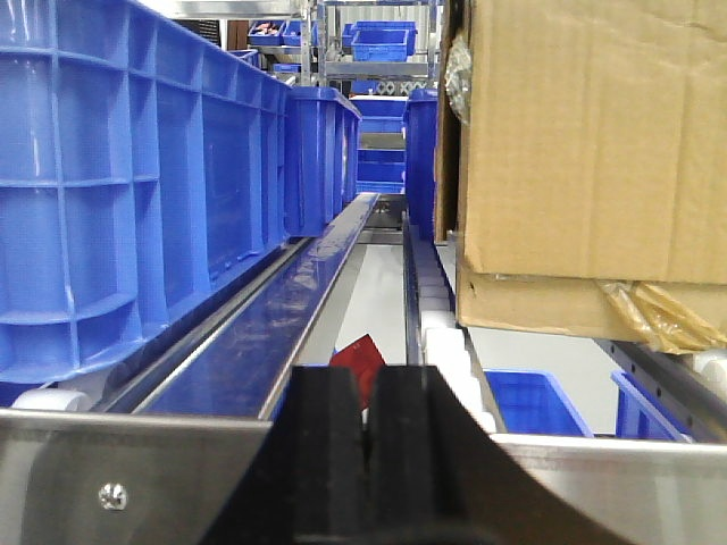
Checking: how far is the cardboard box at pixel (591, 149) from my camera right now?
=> roughly 292 millimetres
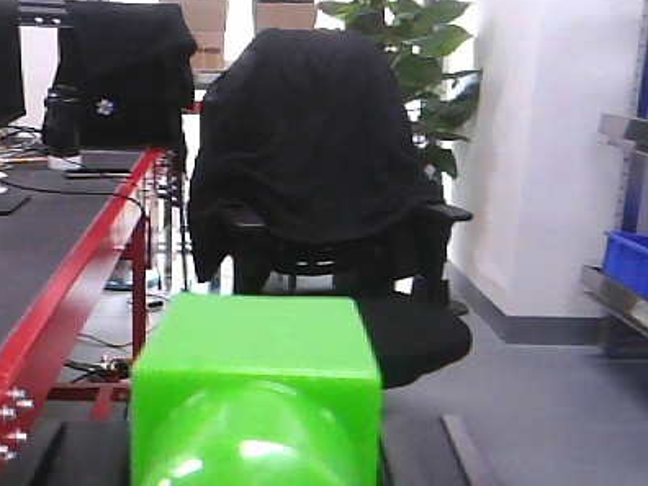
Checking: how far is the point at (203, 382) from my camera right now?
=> roughly 96 millimetres
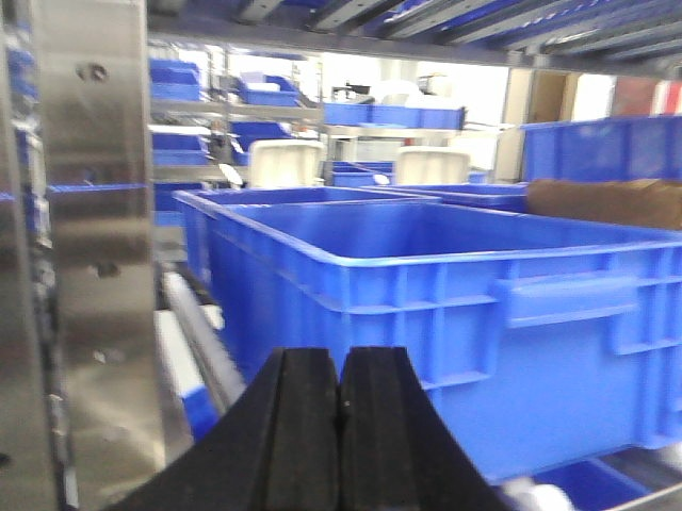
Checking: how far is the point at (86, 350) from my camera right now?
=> roughly 275 millimetres
